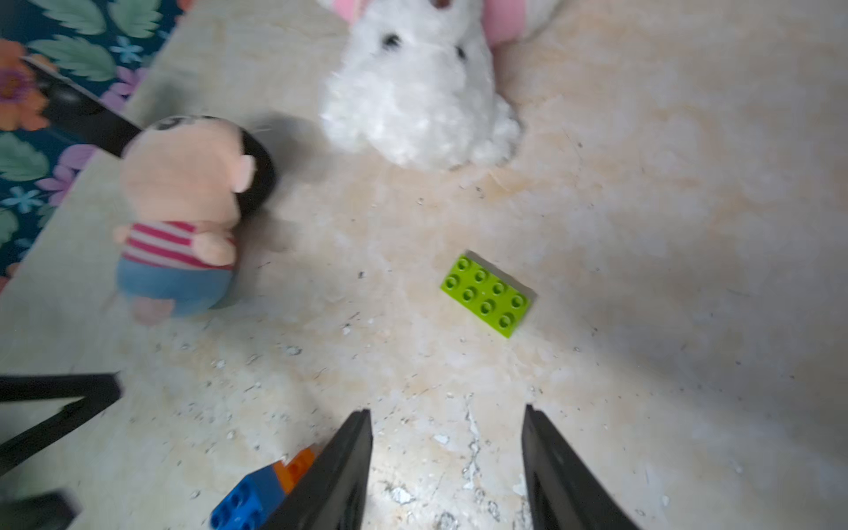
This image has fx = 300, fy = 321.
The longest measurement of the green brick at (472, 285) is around 60 mm.
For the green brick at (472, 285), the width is 30 mm.
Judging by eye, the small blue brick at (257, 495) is 176 mm from the camera.
